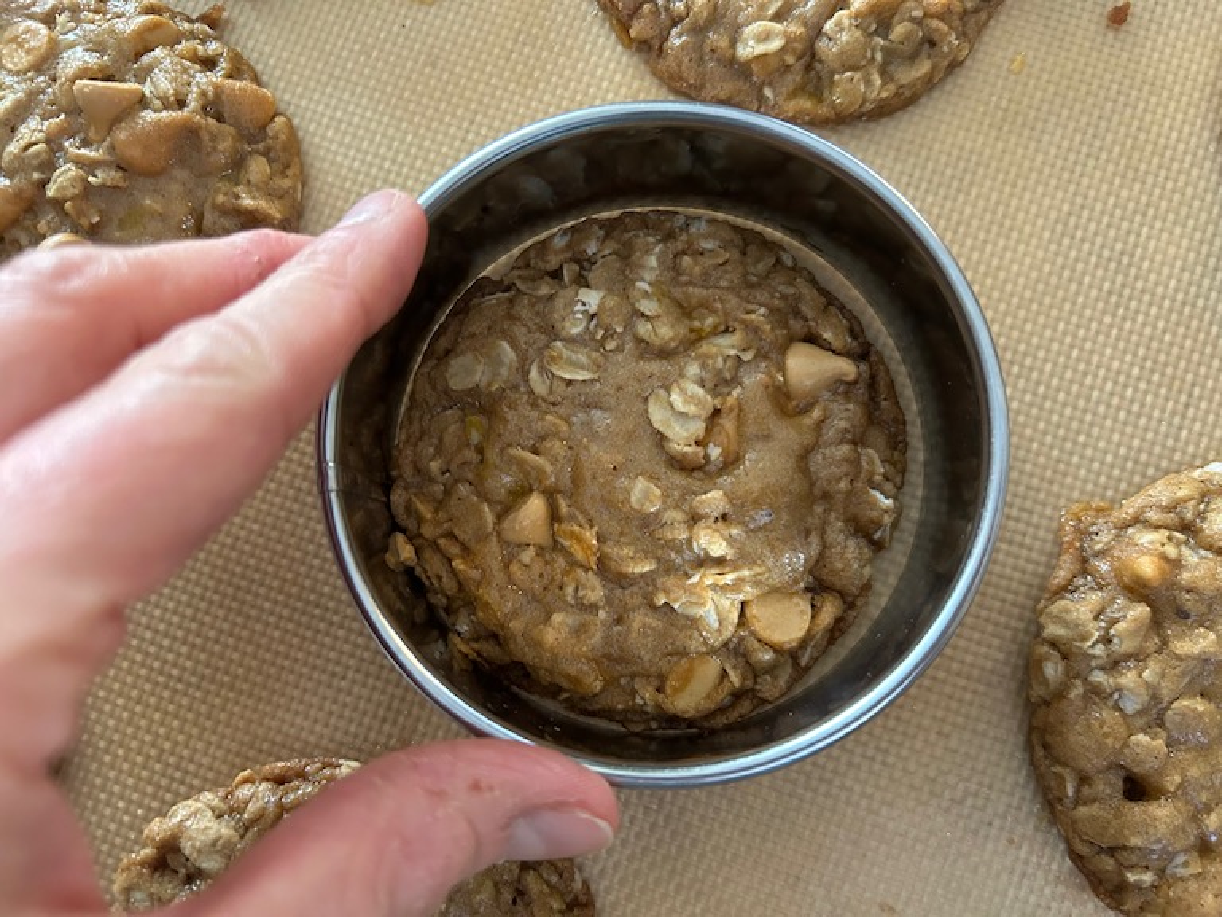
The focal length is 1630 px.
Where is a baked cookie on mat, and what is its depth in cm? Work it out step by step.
Position in the image: (276, 796)
Endpoints: (147, 830), (586, 887)
Apparent span = sqrt((586 - 147)^2 + (887 - 830)^2) = 443 px
True span: about 6.7 cm
Depth = focal length * true span / apparent span = 1630 * 6.7 / 443 = 24.7 cm
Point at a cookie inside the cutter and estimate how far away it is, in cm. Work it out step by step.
Position in the image: (646, 468)
Endpoints: (494, 669), (799, 268)
Apparent span = sqrt((799 - 494)^2 + (669 - 268)^2) = 504 px
True span: about 7.6 cm
Depth = focal length * true span / apparent span = 1630 * 7.6 / 504 = 24.6 cm
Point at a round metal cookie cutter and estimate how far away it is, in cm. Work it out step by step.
Position in the image: (848, 265)
Endpoints: (452, 169), (939, 647)
Apparent span = sqrt((939 - 452)^2 + (647 - 169)^2) = 682 px
True span: about 10.3 cm
Depth = focal length * true span / apparent span = 1630 * 10.3 / 682 = 24.6 cm
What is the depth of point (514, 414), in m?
0.247
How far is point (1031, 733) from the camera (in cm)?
25.6
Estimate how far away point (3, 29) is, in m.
0.269
